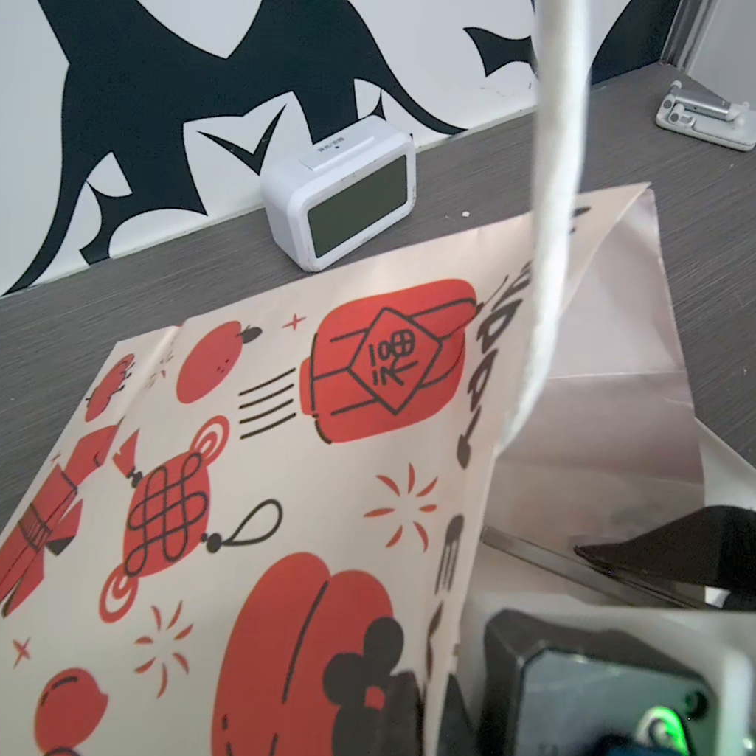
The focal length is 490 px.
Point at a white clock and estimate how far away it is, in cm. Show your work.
Position in the image: (345, 200)
Edge pixels: (271, 229), (414, 158)
Size in pixels = sqrt((414 - 271)^2 + (229 - 158)^2) = 160 px
True size ≈ 13.9 cm
Depth = focal length * true size / size in pixels = 490 * 13.9 / 160 = 42.6 cm
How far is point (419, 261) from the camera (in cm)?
16.8
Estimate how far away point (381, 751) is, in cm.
7.3
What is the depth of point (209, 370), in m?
0.212
